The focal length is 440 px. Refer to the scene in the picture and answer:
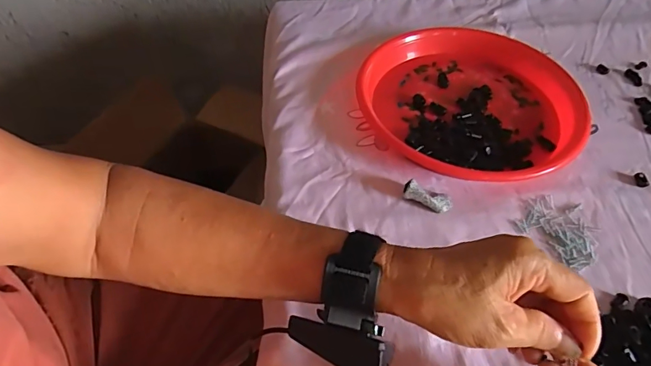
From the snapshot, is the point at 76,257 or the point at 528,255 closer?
the point at 528,255

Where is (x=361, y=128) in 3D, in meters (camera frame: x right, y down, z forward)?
(0.041, -0.062, 0.501)

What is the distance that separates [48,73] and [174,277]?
82.2 centimetres

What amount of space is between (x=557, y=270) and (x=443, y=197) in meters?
0.17

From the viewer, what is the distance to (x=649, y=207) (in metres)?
0.44

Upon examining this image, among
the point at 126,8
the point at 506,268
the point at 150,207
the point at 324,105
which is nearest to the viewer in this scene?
the point at 506,268

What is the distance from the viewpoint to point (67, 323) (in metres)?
0.40

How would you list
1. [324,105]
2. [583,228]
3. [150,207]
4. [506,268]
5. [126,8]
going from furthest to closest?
[126,8], [324,105], [583,228], [150,207], [506,268]

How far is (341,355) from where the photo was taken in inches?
11.36

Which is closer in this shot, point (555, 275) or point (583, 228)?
point (555, 275)

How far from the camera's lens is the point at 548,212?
0.43 meters

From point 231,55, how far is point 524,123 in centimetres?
64.4

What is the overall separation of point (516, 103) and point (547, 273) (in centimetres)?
31.4

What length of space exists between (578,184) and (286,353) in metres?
0.34

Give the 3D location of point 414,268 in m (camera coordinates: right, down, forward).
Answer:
(0.054, 0.053, 0.267)

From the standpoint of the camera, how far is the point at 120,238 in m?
0.30

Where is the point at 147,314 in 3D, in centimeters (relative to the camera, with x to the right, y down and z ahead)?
(-16.6, 12.3, 40.7)

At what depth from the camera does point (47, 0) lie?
81.6 cm

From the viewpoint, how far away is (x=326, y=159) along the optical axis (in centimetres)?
47.0

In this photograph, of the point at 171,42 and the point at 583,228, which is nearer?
the point at 583,228

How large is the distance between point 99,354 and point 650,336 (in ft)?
1.52

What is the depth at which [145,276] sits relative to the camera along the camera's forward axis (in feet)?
1.01

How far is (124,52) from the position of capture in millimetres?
910
